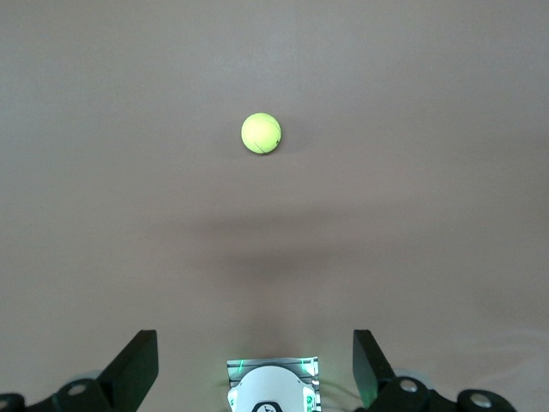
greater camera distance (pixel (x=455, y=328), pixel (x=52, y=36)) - pixel (x=455, y=328)
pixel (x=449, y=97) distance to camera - 56.4 cm
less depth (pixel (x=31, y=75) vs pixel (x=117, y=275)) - pixel (x=31, y=75)
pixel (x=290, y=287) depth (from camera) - 65.8 cm
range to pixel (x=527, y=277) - 64.4 cm
